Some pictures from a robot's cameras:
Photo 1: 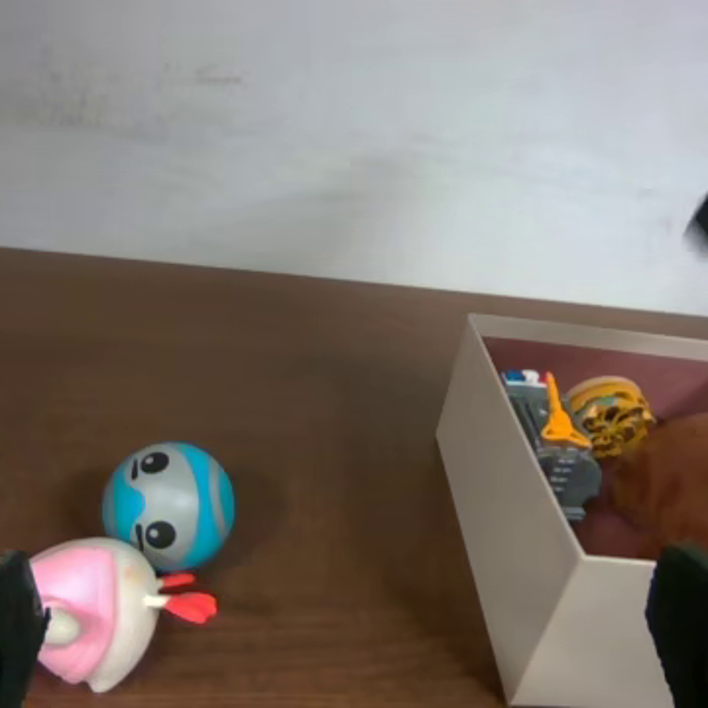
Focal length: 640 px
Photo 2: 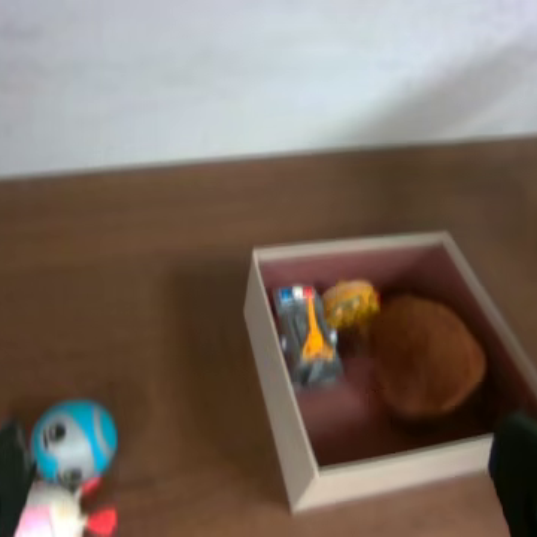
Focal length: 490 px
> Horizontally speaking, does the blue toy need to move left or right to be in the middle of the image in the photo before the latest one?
right
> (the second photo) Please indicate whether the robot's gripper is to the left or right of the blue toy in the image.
right
